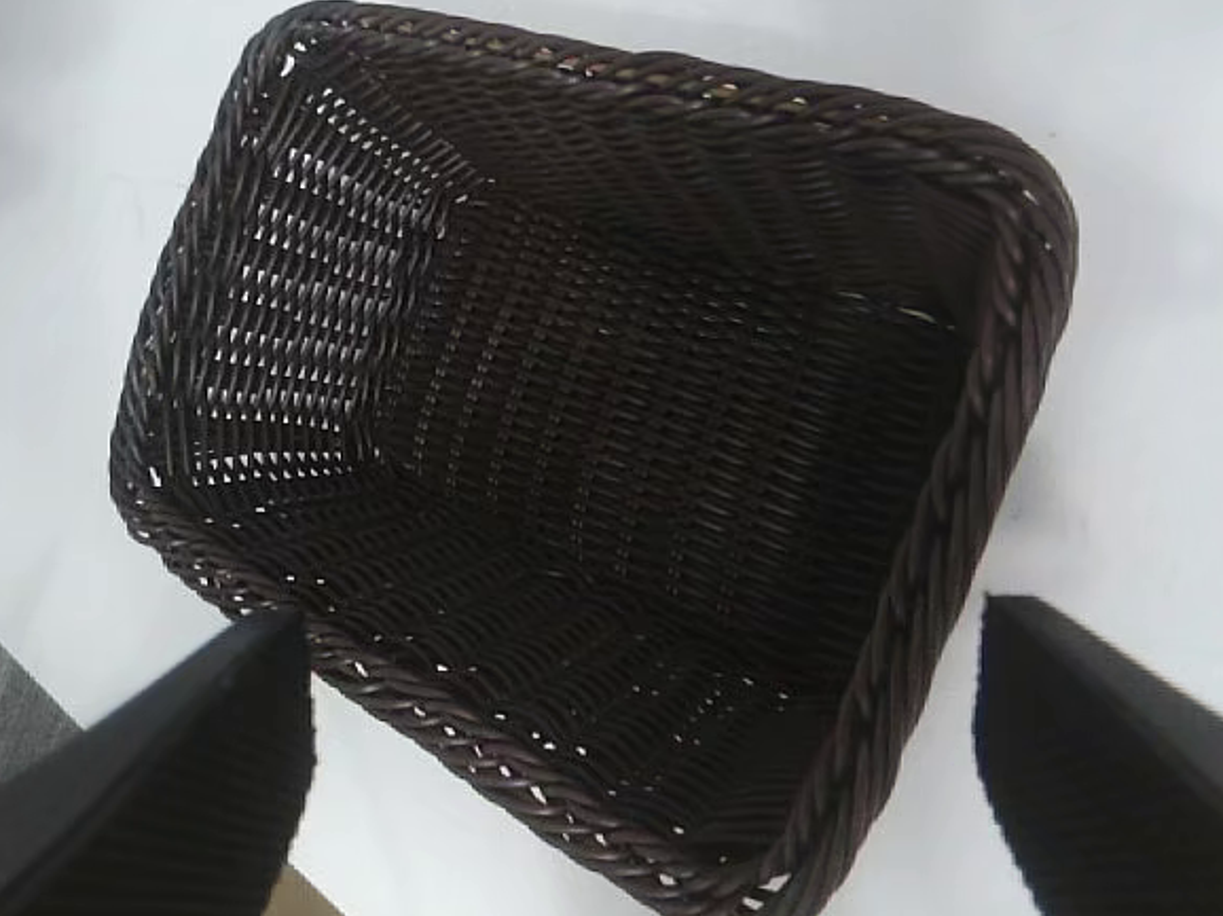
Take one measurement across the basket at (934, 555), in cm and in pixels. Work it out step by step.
True size ≈ 18.6 cm
Edge pixels: (436, 756), (702, 62)
Size in the image = √((702 − 436)² + (756 − 62)²) = 743 px
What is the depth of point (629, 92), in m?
0.287
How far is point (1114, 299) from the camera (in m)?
0.318
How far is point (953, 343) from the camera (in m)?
0.332
